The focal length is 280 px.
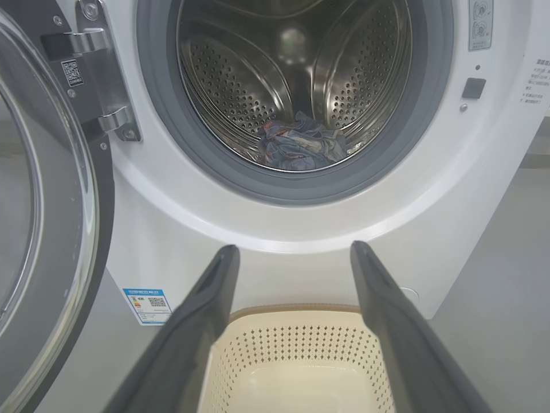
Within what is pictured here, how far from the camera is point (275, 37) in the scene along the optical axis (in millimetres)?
553

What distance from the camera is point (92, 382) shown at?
1.531 feet

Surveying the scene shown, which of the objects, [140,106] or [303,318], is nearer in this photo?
[140,106]

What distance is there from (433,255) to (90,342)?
59.8cm

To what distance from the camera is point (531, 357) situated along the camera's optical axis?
0.460m

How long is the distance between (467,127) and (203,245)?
1.197 feet

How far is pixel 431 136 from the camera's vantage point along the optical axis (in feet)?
1.024

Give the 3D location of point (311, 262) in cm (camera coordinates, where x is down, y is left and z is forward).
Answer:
(8.3, -5.5, 41.2)

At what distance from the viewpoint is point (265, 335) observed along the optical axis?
43.8 cm

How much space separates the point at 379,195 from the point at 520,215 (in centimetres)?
76.3

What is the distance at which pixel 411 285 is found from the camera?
44.6 cm

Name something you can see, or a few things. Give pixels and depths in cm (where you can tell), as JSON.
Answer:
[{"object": "door", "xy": [99, 201]}, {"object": "basket", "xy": [291, 350], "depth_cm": 45.9}, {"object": "clothes", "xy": [300, 149], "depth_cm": 53.5}, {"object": "drum", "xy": [234, 86]}]

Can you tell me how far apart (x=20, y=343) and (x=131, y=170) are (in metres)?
0.201

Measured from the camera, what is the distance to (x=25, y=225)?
211 mm

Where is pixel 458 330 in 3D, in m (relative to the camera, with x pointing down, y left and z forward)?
(0.241, -0.354, 0.510)

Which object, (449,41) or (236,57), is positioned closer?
(449,41)

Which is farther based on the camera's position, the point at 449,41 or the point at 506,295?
the point at 506,295

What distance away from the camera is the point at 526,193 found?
2.930 feet
